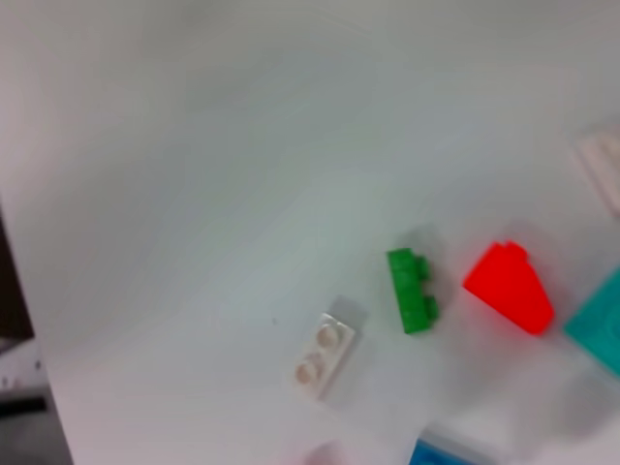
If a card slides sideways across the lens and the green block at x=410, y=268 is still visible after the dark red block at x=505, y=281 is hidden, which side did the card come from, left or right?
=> right
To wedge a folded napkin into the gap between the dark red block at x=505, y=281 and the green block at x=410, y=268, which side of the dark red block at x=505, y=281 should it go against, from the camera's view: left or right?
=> left
